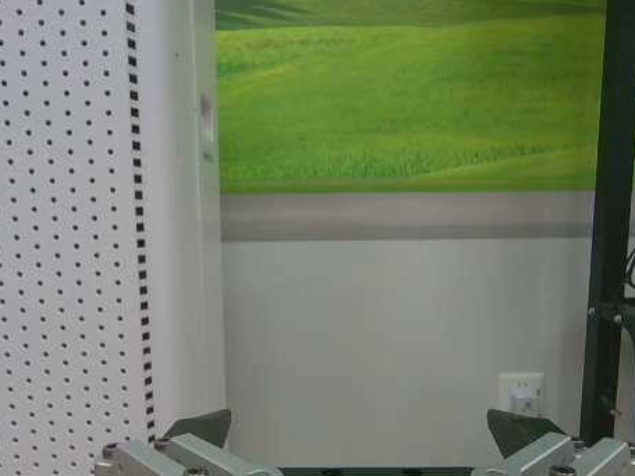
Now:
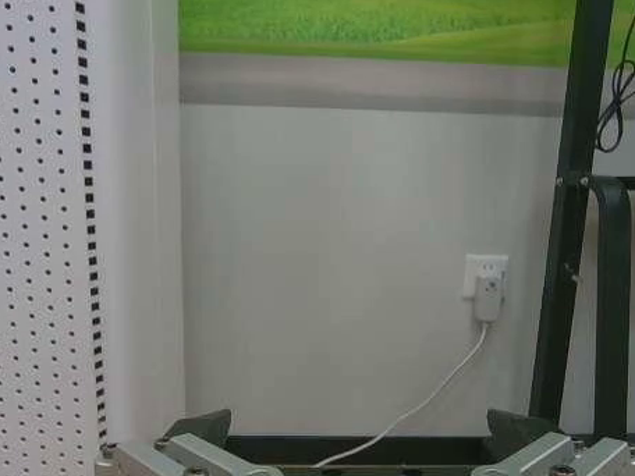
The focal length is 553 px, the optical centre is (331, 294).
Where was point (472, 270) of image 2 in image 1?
[507, 389]
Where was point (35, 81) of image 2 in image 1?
[99, 325]
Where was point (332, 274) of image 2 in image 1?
[368, 397]
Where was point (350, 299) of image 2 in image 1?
[386, 420]
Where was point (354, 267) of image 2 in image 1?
[389, 390]
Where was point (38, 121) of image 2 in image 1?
[101, 360]
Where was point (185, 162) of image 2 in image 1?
[224, 296]
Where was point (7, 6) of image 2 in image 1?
[75, 262]
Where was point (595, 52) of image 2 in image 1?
[620, 189]
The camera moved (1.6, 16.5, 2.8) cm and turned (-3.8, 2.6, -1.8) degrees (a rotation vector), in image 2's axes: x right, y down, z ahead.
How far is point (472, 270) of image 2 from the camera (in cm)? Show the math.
Match in image 1: (507, 389)
Lens distortion: small
Corrected for the turn = (507, 389) rotated by (3.8, -2.6, 1.8) degrees = (476, 356)
Parallax in y = 356 − 270 = 86 px
Pixels from centre = 356 − 294 = 62 px
Depth = (focal length × move down − pixels from centre × move ahead) / parallax = (553 × 16.5 − 62 × 2.8) / 86 = (9124.5 − 173.6) / 86 = 8950.9 / 86 = 104.1 cm
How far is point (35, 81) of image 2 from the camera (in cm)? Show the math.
Match in image 1: (99, 325)
Lens distortion: small
Corrected for the turn = (99, 325) rotated by (3.8, -2.6, 1.8) degrees = (69, 281)
Parallax in y = 281 − 81 = 200 px
Pixels from centre = 281 − 294 = -13 px
Depth = (focal length × move down − pixels from centre × move ahead) / parallax = (553 × 16.5 − (-13) × 2.8) / 200 = (9124.5 − (-36.4)) / 200 = 9160.9 / 200 = 45.8 cm
